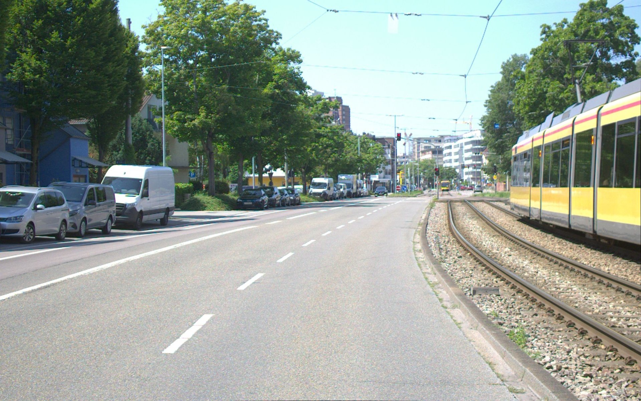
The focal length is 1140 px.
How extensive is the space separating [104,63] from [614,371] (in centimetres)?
4335

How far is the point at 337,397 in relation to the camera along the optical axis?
8112mm

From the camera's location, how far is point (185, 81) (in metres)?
75.9

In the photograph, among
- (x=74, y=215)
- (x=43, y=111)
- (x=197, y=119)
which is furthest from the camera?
(x=197, y=119)

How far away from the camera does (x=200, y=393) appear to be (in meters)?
8.29

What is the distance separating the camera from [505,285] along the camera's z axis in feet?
57.7

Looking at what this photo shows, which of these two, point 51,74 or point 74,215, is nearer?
point 74,215

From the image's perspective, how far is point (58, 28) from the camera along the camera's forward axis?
4911cm

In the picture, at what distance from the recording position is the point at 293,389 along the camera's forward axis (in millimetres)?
8383

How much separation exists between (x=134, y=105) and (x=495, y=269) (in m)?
43.5

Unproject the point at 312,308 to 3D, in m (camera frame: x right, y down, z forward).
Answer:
(-0.07, 1.34, 13.76)

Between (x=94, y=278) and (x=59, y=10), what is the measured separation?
108 ft

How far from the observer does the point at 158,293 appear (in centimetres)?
1579

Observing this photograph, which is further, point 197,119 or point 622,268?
point 197,119

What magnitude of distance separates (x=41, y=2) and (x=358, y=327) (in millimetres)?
39668

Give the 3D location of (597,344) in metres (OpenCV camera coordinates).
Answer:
(2.70, 1.41, 11.03)

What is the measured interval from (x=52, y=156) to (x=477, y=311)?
45.9 meters

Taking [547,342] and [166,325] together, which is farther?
[166,325]

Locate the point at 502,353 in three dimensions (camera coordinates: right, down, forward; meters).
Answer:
(1.66, 1.40, 10.27)

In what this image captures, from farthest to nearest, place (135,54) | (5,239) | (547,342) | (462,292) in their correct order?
(135,54)
(5,239)
(462,292)
(547,342)

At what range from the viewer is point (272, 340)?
11133mm

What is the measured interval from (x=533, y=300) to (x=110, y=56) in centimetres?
3752

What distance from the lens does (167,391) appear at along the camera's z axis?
8434 mm
